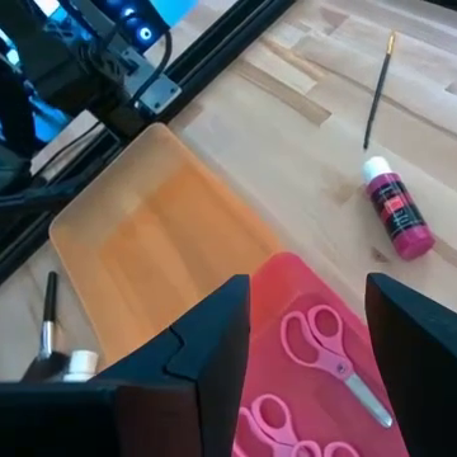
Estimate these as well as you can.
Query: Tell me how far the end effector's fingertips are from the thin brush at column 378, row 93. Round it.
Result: 41 cm
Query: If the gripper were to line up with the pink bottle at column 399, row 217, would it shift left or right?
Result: Right
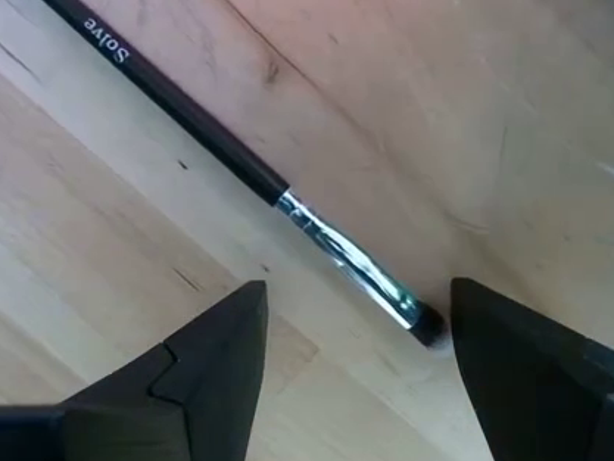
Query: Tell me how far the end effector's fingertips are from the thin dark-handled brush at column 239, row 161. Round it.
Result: 4 cm
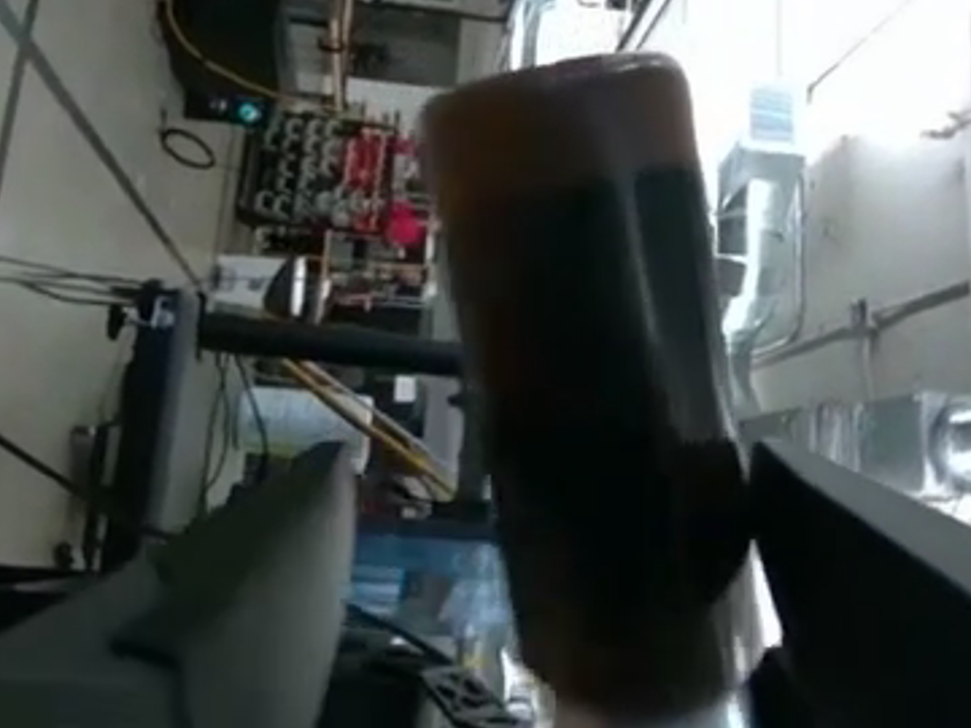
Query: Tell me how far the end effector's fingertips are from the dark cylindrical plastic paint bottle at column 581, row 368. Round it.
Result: 2 cm
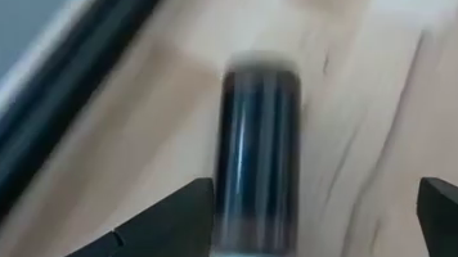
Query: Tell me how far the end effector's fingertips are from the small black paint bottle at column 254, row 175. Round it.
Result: 4 cm
